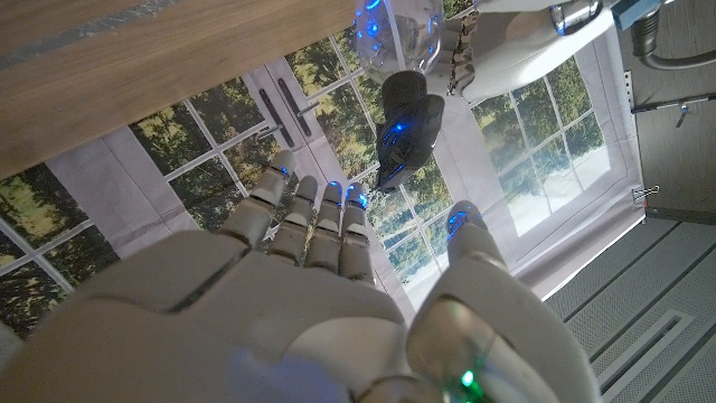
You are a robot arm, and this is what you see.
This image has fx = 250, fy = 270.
[request] Camera-to-spot at pixel (568, 205) range (centimetres)? Answer in JSON.
[reply] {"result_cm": 78.7}
[request] From the viewpoint of this shot, is the spot at pixel (472, 127) under 40 centimeters away? Answer in JSON.
[reply] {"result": false}
[request] With the spot at pixel (427, 57) as zero, what's the depth of the spot at pixel (640, 286) (centimetres)? Answer in JSON.
[reply] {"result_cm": 115.5}
[request] Guess how far the spot at pixel (501, 57) is from the lens. (Unit: centimetres) Answer in JSON.
[reply] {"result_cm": 18.4}
[request] Looking at this photo, is the spot at pixel (453, 84) or the spot at pixel (415, 203) farther from where the picture was taken? Answer in JSON.
[reply] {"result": "spot at pixel (415, 203)"}
[request] Tell me the distance between the spot at pixel (501, 57) and the spot at pixel (640, 286). (Unit: centimetres) Answer in JSON.
[reply] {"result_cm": 187.6}
